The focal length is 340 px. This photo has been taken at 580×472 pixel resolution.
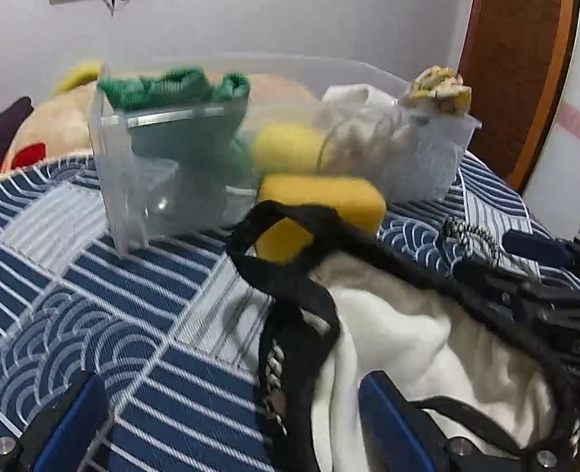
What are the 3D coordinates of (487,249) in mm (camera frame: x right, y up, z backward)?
(149, -5, -225)

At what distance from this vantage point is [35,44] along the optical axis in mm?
928

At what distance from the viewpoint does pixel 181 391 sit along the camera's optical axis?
0.388 feet

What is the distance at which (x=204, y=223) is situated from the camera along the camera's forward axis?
181 mm

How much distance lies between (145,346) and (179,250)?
0.059m

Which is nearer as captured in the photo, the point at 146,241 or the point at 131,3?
the point at 146,241

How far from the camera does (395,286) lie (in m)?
0.120

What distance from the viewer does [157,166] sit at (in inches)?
5.69

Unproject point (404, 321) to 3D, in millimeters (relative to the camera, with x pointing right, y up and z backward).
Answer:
(41, -28, -112)

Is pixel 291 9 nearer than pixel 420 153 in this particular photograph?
No

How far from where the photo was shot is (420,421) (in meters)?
0.078

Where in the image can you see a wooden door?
(515, 46)

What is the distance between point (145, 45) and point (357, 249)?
148.0 centimetres

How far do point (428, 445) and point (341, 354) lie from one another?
0.146 feet

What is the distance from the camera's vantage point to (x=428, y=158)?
0.224 metres

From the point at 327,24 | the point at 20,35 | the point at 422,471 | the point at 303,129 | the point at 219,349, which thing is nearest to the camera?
the point at 422,471

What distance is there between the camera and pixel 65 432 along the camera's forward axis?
62 mm

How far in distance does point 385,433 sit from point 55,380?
128 mm
